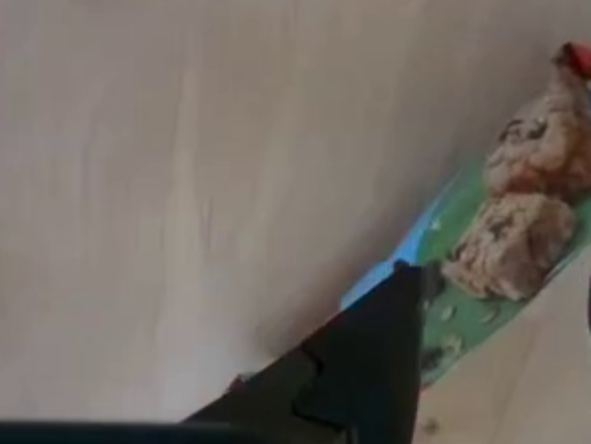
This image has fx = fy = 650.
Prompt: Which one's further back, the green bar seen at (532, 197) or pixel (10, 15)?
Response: Pixel (10, 15).

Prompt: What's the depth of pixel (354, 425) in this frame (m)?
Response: Roughly 0.066 m.

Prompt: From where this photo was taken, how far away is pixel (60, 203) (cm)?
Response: Roughly 16.1 cm.

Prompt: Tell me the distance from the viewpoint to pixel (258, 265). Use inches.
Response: Roughly 6.4 in.

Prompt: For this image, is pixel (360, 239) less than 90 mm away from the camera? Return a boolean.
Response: False

